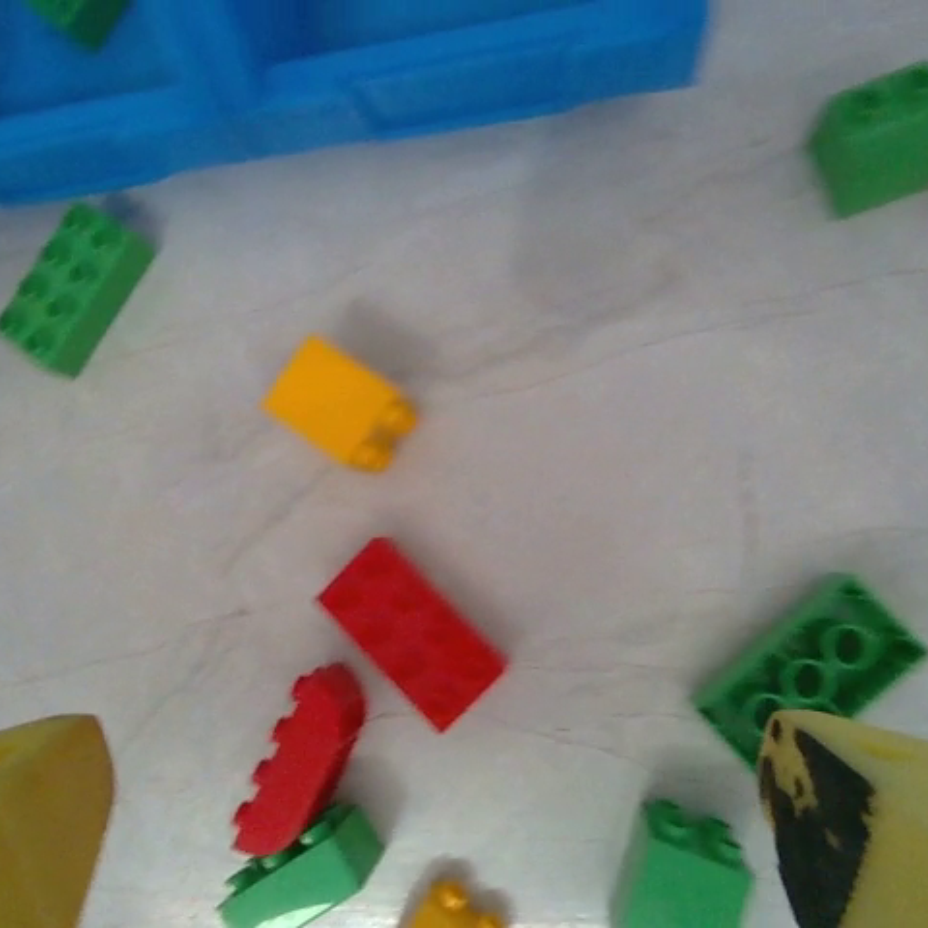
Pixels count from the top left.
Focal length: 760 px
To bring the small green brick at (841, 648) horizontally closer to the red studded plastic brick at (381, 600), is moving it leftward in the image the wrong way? no
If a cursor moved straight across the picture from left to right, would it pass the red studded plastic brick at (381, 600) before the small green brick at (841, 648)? yes
